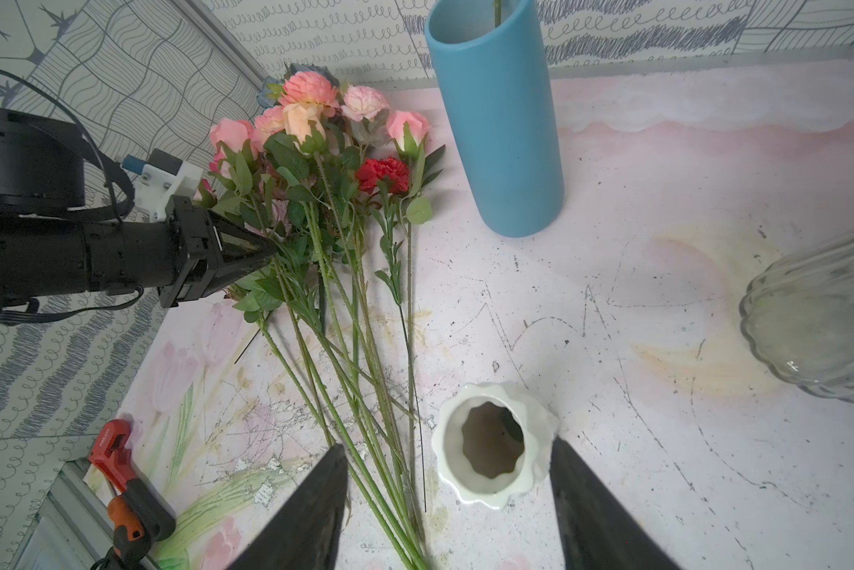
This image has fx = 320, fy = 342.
### Switching sharp focus from the tall blue vase to the red carnation, should the focus distance move farther or nearer?
farther

### To make 'the tall blue vase is ___ the camera than the shorter pink rose at pixel x=399, y=118' false, which would you put in the blank, farther from or closer to?
farther from

